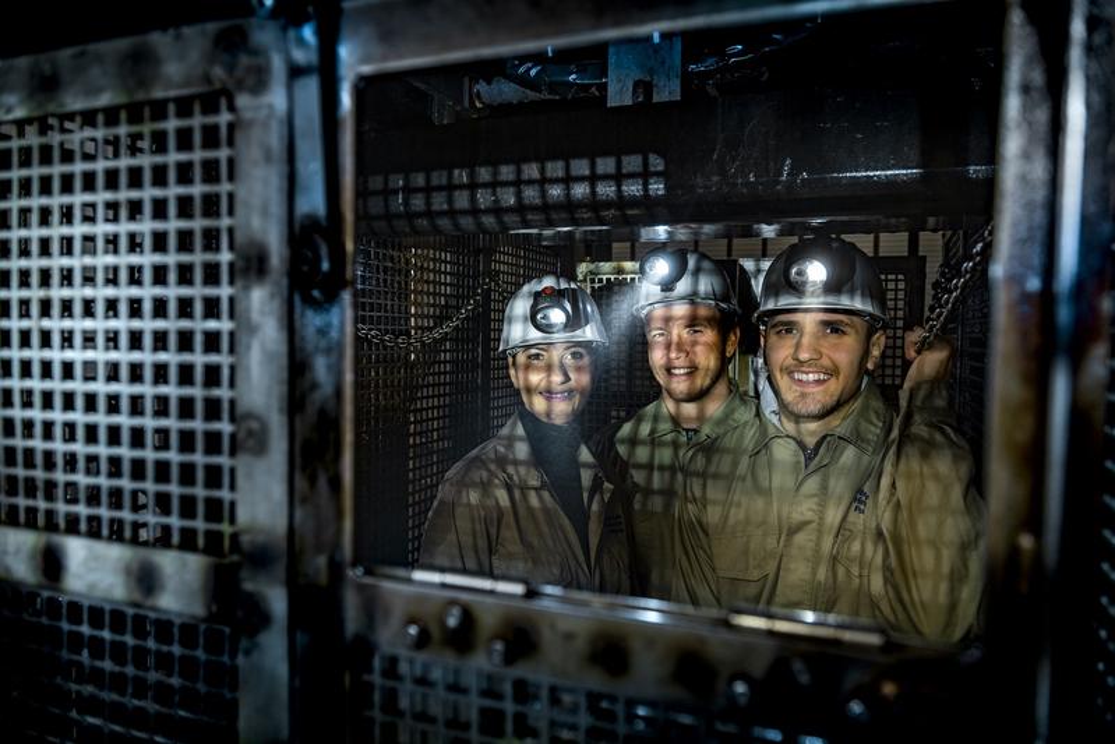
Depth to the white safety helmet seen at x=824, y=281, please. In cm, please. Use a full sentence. The distance between the lens and the white safety helmet seen at x=824, y=281 is 140.0 centimetres.
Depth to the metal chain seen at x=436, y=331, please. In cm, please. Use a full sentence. The distance between the lens and the metal chain seen at x=436, y=331 is 153.5 centimetres.
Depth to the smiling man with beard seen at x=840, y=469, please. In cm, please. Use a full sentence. The distance between the lens and the smiling man with beard seen at x=840, y=469 is 139.3 centimetres.
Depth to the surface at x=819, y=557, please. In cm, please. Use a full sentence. The distance between the lens and the surface at x=819, y=557 is 135.5 centimetres.
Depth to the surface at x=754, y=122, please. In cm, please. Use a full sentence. The distance between the lens and the surface at x=754, y=122 is 96.0 centimetres.
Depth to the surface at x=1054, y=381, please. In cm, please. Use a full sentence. The distance between the lens and the surface at x=1054, y=381 is 55.8 centimetres.
